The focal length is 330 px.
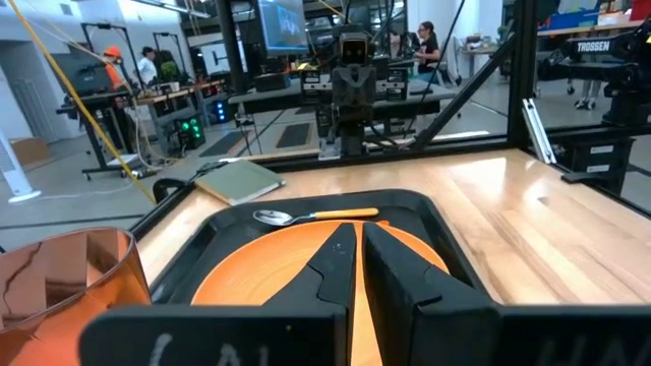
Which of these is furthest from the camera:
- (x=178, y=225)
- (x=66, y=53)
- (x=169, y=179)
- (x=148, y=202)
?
(x=66, y=53)

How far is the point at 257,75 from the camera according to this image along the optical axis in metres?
1.159

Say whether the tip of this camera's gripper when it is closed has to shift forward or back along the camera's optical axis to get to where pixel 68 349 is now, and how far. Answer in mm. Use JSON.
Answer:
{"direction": "forward", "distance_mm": 34}

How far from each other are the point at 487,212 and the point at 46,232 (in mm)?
3586

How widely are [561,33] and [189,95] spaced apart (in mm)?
4814

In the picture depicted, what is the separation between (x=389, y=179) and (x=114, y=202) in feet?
11.444

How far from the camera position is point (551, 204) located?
46.3 cm

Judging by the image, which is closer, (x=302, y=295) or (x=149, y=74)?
(x=302, y=295)

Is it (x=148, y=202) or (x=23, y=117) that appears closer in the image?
(x=148, y=202)

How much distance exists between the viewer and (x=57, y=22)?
423.8cm

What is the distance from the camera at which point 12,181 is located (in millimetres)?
3730

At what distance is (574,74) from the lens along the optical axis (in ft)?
2.605

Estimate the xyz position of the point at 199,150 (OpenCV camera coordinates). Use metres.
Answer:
(-1.854, -0.505, 4.750)

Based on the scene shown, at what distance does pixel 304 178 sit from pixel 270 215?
0.203 metres

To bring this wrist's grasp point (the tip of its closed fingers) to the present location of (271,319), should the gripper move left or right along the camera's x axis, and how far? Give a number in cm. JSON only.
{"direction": "left", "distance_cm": 1.6}

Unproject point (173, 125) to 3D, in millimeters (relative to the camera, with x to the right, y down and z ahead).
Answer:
(-2282, -890, 4837)

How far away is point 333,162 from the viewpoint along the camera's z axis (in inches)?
29.18

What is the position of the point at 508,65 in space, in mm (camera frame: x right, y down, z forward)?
(374, -250, 679)

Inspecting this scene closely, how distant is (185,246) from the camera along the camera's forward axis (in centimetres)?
44.2

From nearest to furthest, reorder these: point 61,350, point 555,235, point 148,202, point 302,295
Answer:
point 302,295, point 61,350, point 555,235, point 148,202

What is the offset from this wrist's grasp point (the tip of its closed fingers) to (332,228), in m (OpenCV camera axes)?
(-0.005, 0.036, 0.320)

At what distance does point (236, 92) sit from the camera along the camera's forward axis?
116.2cm

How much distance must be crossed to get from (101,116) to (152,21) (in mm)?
1585

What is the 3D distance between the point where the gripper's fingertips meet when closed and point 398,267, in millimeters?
36

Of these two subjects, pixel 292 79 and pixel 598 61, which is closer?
pixel 598 61

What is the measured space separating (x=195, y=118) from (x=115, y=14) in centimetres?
173.8

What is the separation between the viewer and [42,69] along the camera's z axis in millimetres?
4987
